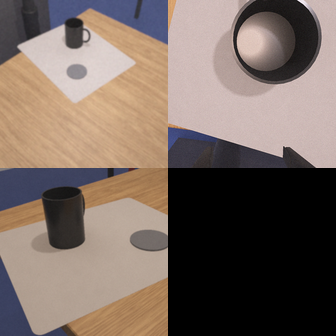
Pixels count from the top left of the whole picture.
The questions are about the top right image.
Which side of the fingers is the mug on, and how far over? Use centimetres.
right: 4.9
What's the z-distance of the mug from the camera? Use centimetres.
34.2
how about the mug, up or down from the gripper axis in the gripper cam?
up
